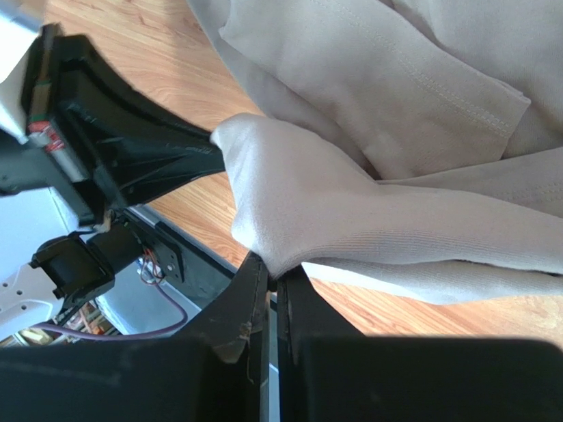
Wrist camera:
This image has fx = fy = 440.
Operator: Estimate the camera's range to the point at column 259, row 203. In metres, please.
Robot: 0.132 m
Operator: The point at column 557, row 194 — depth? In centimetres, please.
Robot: 20.5 cm
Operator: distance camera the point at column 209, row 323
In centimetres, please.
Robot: 8.5 cm
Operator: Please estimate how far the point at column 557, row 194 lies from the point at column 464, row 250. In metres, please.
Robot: 0.087 m
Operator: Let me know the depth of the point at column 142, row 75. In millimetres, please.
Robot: 419 mm
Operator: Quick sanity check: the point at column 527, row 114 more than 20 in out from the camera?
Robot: No
